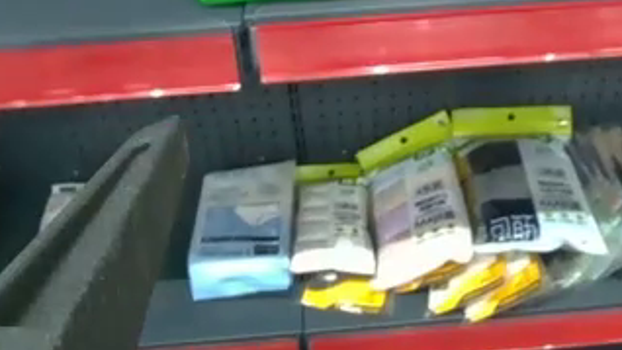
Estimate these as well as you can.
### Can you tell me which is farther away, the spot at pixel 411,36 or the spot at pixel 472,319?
spot at pixel 472,319

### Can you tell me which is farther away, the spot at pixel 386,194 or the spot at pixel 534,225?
spot at pixel 386,194

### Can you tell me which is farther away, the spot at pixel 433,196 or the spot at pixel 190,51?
spot at pixel 433,196

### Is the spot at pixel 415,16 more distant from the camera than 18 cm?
yes

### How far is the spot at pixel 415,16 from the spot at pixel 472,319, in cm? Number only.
41.3

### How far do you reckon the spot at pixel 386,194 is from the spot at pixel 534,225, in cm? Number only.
20.6

